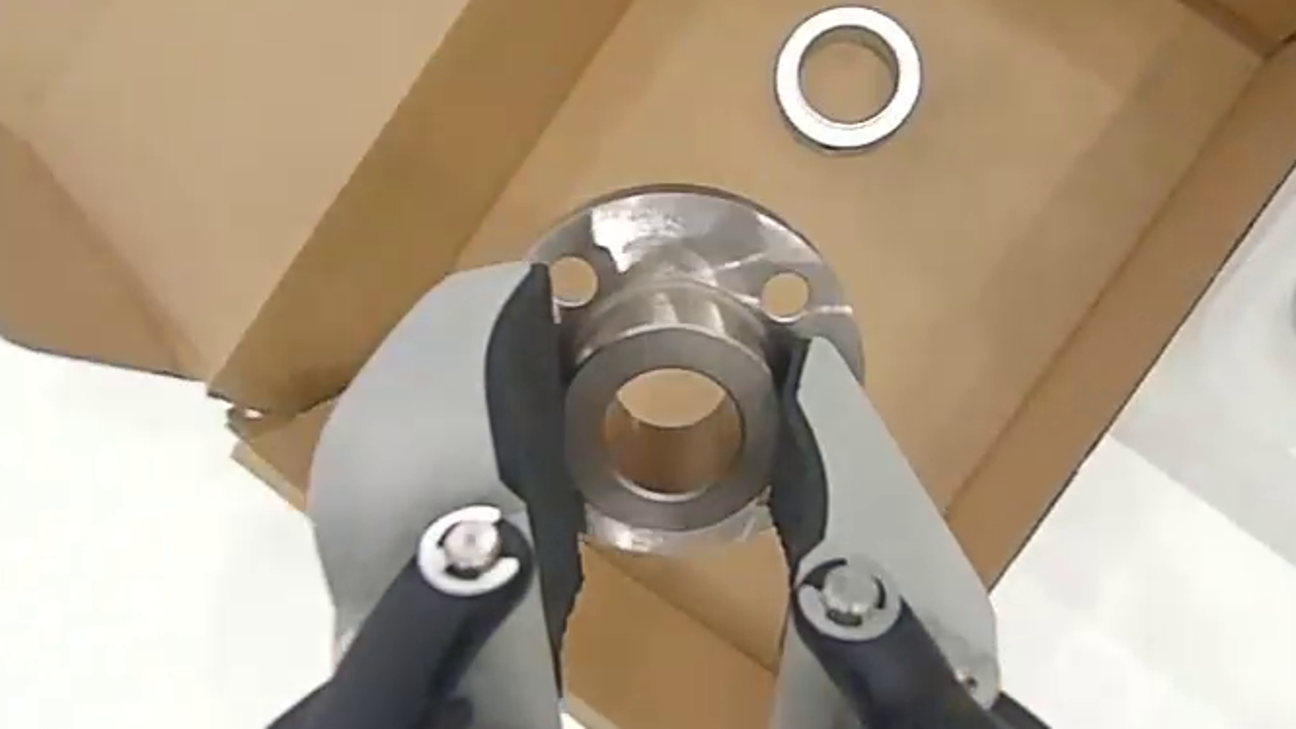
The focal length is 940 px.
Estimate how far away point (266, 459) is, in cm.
29.4
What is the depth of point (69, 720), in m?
0.376
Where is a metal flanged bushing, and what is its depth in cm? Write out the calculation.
Pixel: (688, 301)
Edges: (677, 190), (735, 538)
Span in pixels = √((735 - 677)² + (538 - 190)²) = 353 px
Real span ≈ 4.9 cm
Depth = focal length × real span / span in pixels = 940 × 4.9 / 353 = 13.0 cm
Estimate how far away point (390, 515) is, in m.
0.089
